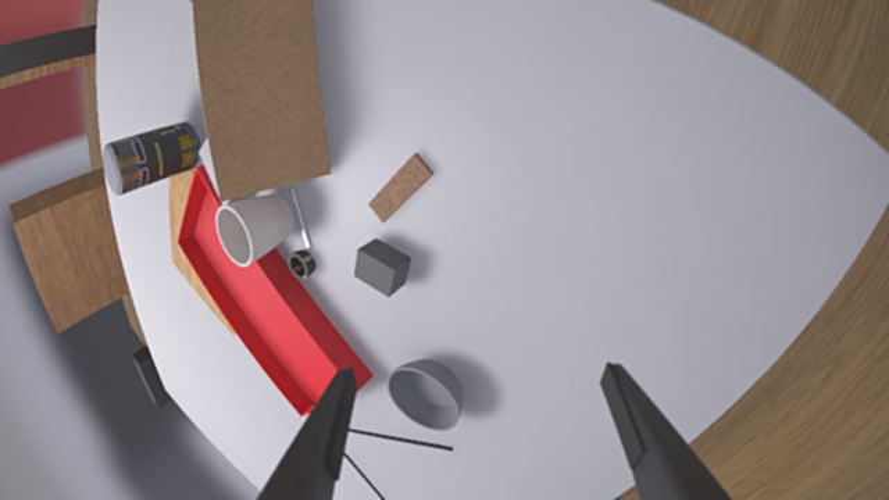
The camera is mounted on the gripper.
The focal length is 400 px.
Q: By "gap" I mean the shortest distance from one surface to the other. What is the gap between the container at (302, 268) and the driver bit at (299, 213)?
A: 0.8 cm
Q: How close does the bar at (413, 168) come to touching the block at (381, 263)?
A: 2.0 cm
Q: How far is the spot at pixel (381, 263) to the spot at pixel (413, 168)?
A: 7.9 cm
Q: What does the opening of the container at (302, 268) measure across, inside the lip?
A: 2.3 cm
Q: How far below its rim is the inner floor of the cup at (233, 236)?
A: 5.5 cm
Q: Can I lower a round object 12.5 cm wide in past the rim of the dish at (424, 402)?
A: No
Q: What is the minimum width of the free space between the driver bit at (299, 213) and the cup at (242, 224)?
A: 1.2 cm
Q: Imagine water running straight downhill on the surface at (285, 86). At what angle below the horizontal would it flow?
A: 63 degrees
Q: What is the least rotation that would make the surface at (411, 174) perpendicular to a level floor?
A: 90 degrees
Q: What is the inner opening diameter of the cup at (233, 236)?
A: 5.8 cm
